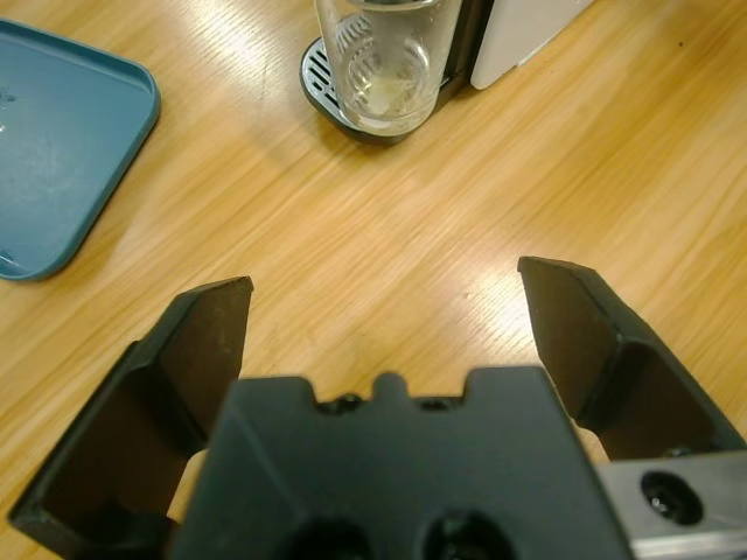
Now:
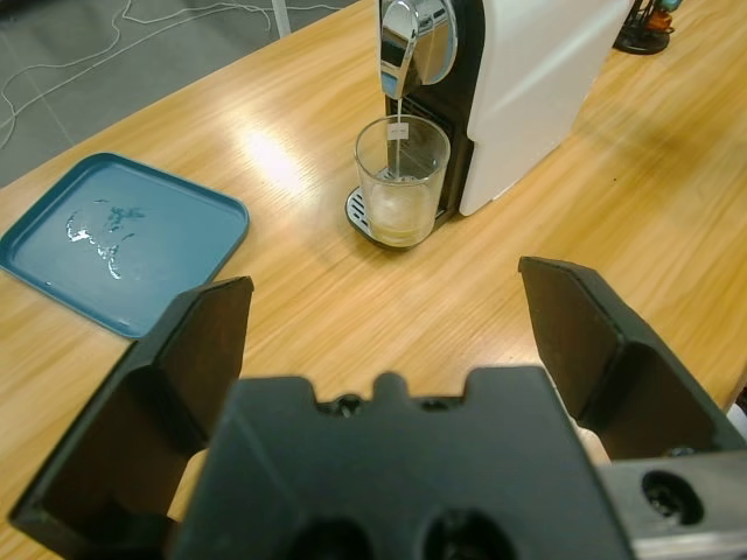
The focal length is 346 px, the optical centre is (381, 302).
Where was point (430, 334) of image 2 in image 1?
[425, 266]
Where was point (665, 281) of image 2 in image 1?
[733, 192]
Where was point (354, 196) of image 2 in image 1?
[312, 54]
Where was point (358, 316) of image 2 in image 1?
[328, 242]
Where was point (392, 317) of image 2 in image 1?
[375, 243]
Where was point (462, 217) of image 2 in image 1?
[475, 91]
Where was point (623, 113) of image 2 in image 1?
out of view
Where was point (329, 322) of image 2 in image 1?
[288, 251]
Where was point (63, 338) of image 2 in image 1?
out of view
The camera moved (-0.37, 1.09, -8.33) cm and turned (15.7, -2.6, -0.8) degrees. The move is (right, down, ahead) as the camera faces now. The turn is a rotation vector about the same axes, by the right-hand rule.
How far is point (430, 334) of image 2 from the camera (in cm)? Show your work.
Match in image 1: (425, 266)
Lens distortion: small
Corrected for the turn = (425, 266) rotated by (-15.7, 2.6, 0.8) degrees = (441, 362)
Disparity in y = 362 - 334 = 28 px
Pixels from centre = 362 - 302 = 60 px
Depth = (focal length · move down - pixels from centre · move ahead) / disparity = (346 · 1.09 - 60 · (-8.33)) / 28 = (377.14 - (-499.8)) / 28 = 876.94 / 28 = 31.3 cm
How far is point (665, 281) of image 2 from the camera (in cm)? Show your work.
Match in image 1: (733, 192)
Lens distortion: too large to triangulate
Estimated depth ≈ 32.7 cm
